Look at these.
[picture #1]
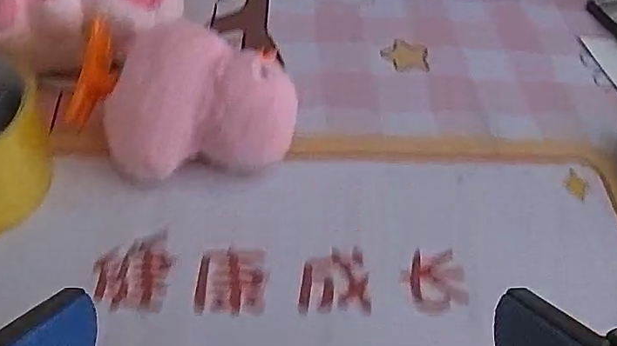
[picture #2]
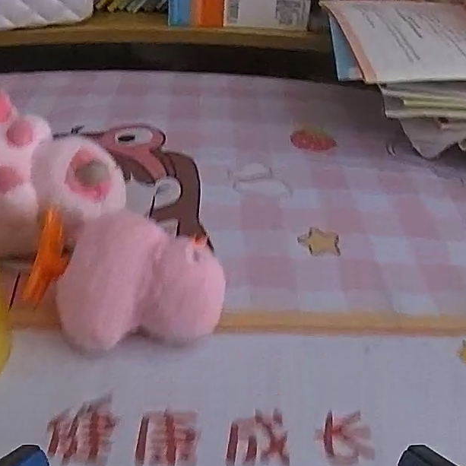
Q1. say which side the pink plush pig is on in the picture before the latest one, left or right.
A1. Left

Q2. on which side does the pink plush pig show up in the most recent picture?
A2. Left

